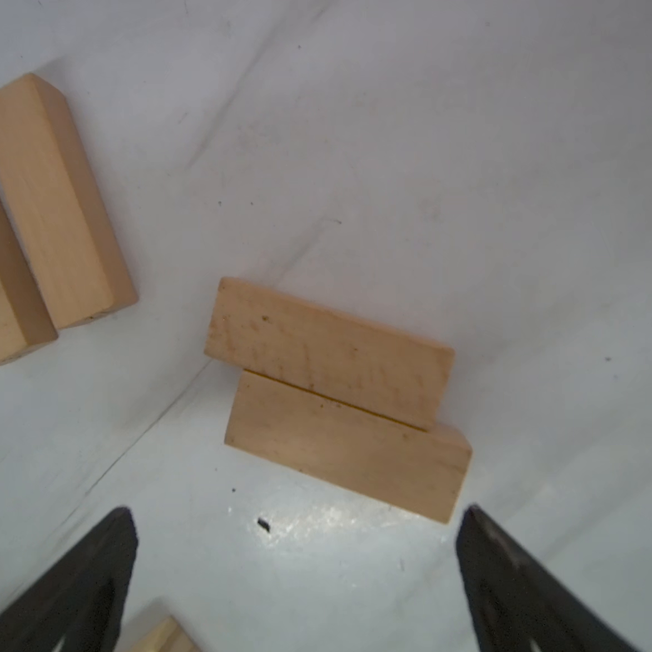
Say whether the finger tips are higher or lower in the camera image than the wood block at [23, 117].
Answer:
The finger tips are lower in the camera image.
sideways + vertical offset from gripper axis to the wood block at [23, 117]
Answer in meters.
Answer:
Move 0.085 meters to the left and 0.087 meters up.
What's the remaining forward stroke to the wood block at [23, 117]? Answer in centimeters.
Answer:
Looks like 7.3 centimeters.
